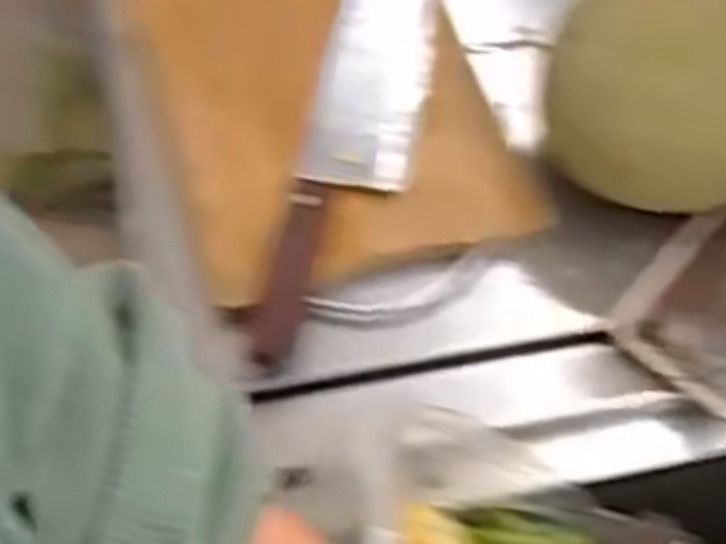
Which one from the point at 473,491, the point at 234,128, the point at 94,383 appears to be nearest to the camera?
the point at 94,383

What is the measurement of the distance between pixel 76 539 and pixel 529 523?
394 millimetres

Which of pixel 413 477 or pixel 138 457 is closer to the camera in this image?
pixel 138 457

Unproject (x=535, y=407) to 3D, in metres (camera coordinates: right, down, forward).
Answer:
(0.098, 0.077, 0.723)

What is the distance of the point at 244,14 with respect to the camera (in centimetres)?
80.0

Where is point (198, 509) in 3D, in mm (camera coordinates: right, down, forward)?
(-49, 71, 388)

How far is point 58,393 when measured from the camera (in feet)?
1.182

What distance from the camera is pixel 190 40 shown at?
795 mm

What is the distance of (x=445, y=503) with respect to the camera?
69.5 cm

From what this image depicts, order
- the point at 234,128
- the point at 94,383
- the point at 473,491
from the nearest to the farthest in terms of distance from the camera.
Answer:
the point at 94,383
the point at 473,491
the point at 234,128

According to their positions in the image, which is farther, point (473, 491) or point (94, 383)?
point (473, 491)

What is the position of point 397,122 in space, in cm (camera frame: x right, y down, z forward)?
(2.2, -9.3, 78.5)

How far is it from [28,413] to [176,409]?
0.195ft

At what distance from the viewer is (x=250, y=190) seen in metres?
0.750

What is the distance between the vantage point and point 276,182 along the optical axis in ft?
2.451

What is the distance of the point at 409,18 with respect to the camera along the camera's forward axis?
816 mm

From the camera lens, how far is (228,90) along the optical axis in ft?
2.548

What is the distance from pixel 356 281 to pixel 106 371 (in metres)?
0.361

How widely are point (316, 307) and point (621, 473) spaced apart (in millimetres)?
195

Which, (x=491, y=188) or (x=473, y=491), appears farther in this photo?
(x=491, y=188)

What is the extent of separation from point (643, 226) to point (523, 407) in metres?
0.130

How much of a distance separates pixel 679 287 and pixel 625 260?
35 millimetres

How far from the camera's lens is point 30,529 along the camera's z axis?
1.156 feet
